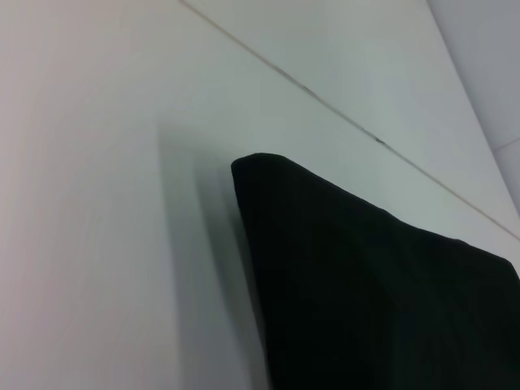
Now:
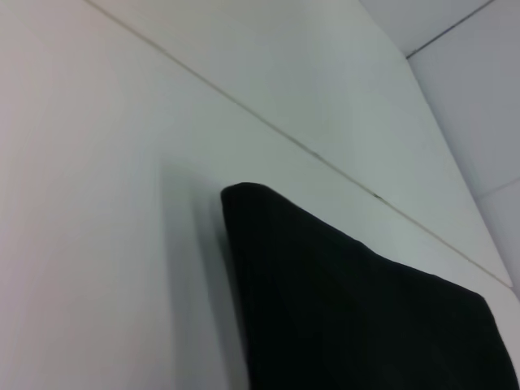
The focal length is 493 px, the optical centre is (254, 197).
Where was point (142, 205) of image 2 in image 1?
[51, 133]
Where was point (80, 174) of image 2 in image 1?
out of view
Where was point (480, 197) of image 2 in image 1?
[499, 147]
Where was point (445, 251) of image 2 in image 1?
[457, 204]
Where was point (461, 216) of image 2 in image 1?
[476, 167]
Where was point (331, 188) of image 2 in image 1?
[323, 128]
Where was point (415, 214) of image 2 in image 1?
[424, 162]
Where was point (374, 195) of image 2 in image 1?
[377, 139]
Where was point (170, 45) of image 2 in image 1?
out of view
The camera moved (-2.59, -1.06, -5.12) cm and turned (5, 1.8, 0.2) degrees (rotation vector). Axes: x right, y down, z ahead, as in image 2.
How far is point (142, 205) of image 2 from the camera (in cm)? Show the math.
Match in image 1: (51, 133)
Lens distortion: small
Without the rotation = (51, 133) rotated by (-5, -1.8, -0.2) degrees = (34, 177)
Shift in x = 34 - 142 = -108 px
Pixels from centre = 34 - 254 = -220 px
Depth = (focal length * move right - pixels from centre * move ahead) / shift = (493 * (-2.59) - (-220) * (-5.12)) / (-108) = (-1276.87 - 1126.4) / (-108) = -2403.27 / (-108) = 22.3 cm
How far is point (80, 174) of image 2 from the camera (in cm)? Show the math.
Match in image 1: out of view, so can't triangulate
Depth by eye: about 20.6 cm
